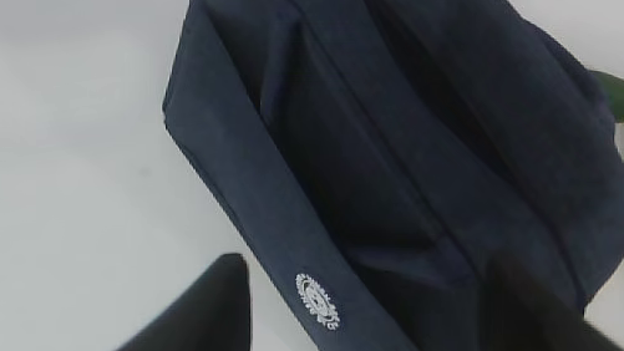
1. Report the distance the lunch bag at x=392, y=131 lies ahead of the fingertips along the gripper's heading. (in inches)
About 4.1 inches
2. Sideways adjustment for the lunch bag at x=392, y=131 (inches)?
Right 0.4 inches
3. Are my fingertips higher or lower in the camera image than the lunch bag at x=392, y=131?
Lower
